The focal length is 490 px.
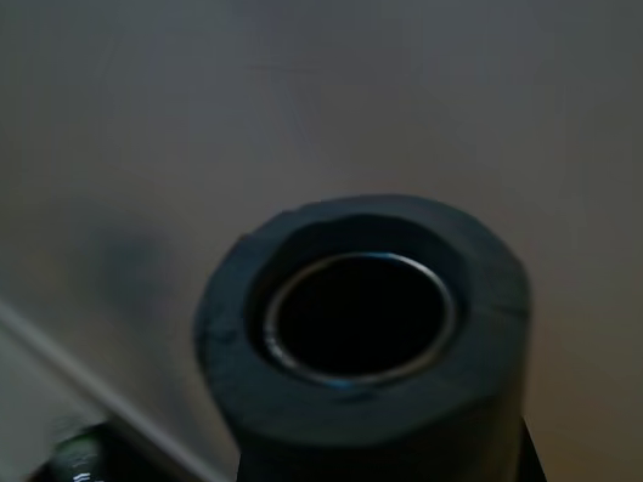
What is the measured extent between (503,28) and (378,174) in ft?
0.333

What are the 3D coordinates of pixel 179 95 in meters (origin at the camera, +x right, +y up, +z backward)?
(-0.100, 0.103, -0.341)

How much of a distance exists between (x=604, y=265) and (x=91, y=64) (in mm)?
382

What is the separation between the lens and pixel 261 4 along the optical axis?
262 mm

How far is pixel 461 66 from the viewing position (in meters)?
0.218

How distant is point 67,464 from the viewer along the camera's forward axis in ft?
2.355

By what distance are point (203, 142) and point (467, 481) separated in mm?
322

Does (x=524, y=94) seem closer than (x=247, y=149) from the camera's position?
Yes

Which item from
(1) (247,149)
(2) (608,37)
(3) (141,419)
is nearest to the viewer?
(2) (608,37)

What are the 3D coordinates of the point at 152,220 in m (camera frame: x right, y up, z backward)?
(-0.154, 0.019, -0.446)

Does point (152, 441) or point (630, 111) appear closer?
point (630, 111)

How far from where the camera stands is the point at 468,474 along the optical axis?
0.206 ft

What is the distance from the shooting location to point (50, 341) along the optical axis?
82.7cm

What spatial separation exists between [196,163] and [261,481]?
12.93 inches

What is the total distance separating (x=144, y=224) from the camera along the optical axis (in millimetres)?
458

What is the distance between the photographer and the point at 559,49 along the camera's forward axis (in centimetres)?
19.2

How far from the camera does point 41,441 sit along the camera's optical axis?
776 millimetres

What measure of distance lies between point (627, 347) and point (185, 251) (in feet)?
1.112

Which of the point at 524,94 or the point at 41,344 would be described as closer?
the point at 524,94

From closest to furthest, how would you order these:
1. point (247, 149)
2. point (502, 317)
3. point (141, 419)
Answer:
point (502, 317)
point (247, 149)
point (141, 419)

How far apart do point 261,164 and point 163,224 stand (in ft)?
0.506

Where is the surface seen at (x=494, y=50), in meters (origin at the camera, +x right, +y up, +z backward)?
(0.074, 0.082, -0.207)

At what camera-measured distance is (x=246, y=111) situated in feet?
1.023
